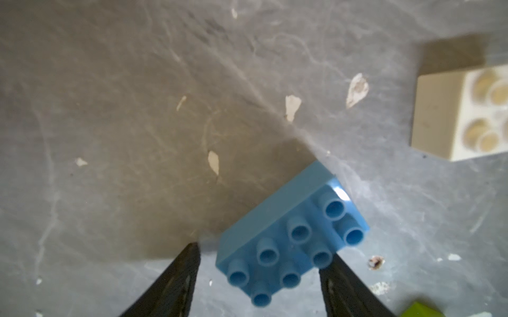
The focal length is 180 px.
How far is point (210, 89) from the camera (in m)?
0.075
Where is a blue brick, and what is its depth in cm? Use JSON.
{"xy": [286, 238], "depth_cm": 7.5}
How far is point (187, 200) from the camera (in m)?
0.089
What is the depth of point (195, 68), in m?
0.072
